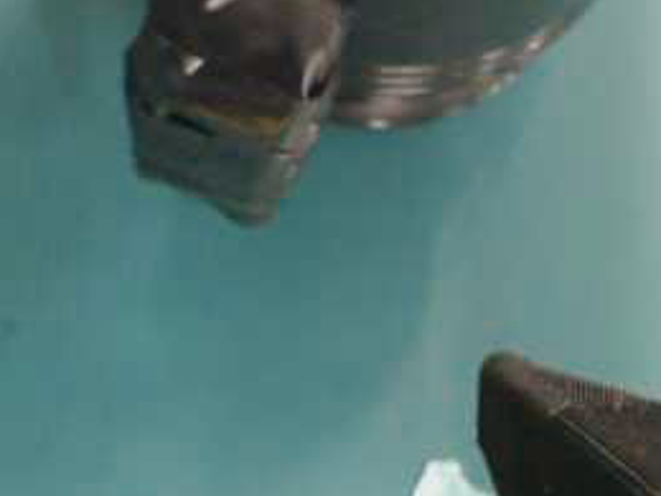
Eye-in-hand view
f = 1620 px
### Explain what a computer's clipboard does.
It temporarily holds copied or cut data so that it can be pasted somewhere else.

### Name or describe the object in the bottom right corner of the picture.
A dark gripper finger with a ridged edge

### Work out how far point 530,143 is from the camera's viewpoint. [m]
0.248 m.

### At what distance from the camera does the point at pixel 471,31 appear (m)?
0.204 m.

### Camera distance of point 52,41 (m)?
0.246 m.

### Roughly how far is the point at pixel 471,31 from point 425,492 in the actual scene (m)?
0.069 m.

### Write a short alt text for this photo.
Dark, shiny objects on a teal surface, with a gripper finger in the corner.

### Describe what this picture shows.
A blurry close-up shows a dark, shiny blocky object and a rounded dark object with a shiny rim at the top of a teal surface, with a dark gripper finger and a bit of something white near the bottom right.

